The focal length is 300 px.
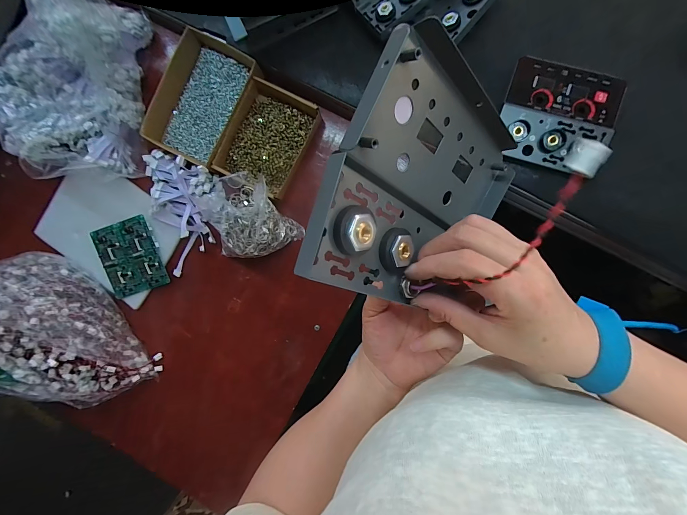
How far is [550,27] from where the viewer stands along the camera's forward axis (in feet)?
1.477

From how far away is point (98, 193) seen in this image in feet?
1.957

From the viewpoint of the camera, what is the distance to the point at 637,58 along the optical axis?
43.1cm

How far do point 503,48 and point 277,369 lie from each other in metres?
0.653

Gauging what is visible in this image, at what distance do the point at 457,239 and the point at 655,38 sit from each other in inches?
20.83

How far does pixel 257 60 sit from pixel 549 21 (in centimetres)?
46.1

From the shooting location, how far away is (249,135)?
54.3cm

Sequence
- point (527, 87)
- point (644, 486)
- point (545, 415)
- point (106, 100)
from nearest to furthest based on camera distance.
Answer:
point (644, 486), point (545, 415), point (527, 87), point (106, 100)

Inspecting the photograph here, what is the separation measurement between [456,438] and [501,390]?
62 millimetres

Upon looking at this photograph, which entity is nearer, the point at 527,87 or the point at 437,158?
the point at 437,158

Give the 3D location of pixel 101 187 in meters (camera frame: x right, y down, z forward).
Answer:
(-0.471, -0.136, 0.589)

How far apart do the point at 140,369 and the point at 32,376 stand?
0.494ft

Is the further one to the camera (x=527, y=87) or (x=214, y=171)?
(x=214, y=171)

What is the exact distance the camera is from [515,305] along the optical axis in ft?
0.563

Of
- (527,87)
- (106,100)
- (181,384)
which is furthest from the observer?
(181,384)

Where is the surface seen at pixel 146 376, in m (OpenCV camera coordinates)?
(-0.382, 0.231, 0.588)

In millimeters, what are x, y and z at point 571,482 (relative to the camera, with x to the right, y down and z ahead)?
(117, 116, 155)

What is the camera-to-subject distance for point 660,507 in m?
0.141

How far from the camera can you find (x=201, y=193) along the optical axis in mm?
552

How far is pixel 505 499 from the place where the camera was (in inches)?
6.06

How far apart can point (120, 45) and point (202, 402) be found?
26.51 inches

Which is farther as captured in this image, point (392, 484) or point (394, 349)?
point (394, 349)

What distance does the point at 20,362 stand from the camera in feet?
1.629
